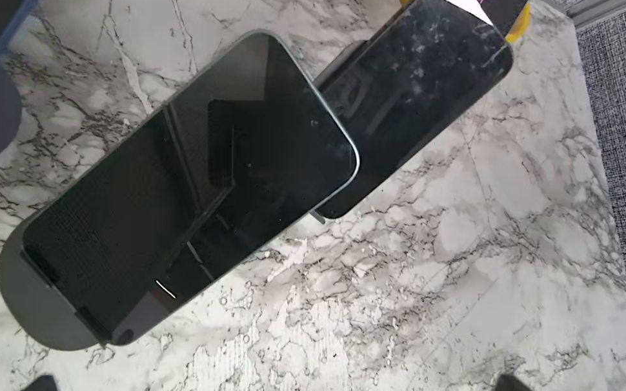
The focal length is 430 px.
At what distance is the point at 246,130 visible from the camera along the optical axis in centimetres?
16.9

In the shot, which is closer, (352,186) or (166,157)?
(166,157)

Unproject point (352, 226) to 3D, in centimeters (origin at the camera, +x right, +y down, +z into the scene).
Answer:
(3.2, 2.3, 38.7)

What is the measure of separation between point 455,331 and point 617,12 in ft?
2.116

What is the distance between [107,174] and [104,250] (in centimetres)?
3.3

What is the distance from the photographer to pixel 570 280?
1.955 ft

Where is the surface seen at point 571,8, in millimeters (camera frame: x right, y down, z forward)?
(450, -314, 790)

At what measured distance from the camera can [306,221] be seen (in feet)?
1.172

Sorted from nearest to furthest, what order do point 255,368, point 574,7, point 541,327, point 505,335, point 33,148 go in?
point 33,148 < point 255,368 < point 505,335 < point 541,327 < point 574,7

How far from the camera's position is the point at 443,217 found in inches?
18.26

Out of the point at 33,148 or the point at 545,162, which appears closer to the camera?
the point at 33,148

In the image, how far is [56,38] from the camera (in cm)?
25.6

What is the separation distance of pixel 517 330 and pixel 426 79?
0.358m

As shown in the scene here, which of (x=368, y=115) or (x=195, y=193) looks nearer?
(x=195, y=193)

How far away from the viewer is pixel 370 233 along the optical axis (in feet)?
1.310

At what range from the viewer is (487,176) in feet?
1.723

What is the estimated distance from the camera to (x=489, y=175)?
527 millimetres

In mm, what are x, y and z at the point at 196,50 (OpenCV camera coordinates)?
(-90, -105, 318)

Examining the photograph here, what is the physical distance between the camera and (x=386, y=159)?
268 mm

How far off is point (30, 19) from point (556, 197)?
0.624m

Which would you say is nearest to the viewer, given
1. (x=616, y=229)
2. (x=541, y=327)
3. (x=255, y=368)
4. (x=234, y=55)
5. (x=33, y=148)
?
(x=234, y=55)

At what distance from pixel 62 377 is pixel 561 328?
539 mm

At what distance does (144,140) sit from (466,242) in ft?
1.278
